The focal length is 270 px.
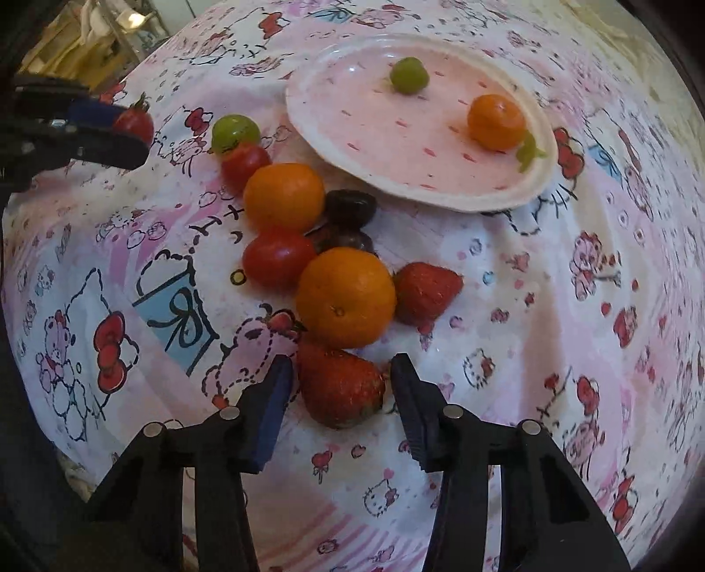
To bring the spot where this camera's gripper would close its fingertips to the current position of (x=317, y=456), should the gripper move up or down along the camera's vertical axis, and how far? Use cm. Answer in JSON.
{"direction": "down", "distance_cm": 3.7}

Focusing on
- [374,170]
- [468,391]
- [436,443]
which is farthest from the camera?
[374,170]

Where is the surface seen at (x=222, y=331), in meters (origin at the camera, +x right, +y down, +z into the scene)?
(-0.056, 0.019, 0.119)

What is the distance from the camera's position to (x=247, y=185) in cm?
12.7

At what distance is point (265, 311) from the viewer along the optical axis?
12.5 centimetres

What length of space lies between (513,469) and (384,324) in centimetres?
7.4

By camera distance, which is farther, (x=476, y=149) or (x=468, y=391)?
(x=476, y=149)

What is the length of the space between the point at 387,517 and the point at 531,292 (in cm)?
13.6

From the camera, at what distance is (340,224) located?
0.135 meters

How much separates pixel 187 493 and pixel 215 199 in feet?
0.563

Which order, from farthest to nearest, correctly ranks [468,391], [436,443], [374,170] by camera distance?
[374,170]
[468,391]
[436,443]

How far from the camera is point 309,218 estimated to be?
0.423 feet

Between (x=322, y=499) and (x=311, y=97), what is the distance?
237mm

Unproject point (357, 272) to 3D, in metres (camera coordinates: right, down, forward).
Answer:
(0.006, -0.008, 0.104)

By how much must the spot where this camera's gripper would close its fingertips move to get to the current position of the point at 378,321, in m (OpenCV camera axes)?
(0.014, -0.025, -0.024)

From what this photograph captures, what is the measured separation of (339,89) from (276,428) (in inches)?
8.75

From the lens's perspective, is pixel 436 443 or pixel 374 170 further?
pixel 374 170

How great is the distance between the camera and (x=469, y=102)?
165 millimetres

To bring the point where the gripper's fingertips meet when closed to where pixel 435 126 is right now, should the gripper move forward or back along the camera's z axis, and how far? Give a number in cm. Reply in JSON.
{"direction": "forward", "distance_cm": 3.3}

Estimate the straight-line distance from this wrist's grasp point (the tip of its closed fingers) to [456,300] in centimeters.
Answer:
6.7

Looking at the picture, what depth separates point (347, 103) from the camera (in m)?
0.167

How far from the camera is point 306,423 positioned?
111 millimetres

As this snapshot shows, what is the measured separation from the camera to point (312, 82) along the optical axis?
0.154m

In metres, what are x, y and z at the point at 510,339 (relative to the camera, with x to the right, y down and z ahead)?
(0.087, 0.024, 0.119)

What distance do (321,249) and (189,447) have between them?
0.103 meters

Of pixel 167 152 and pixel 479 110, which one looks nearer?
pixel 479 110

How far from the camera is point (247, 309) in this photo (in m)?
0.124
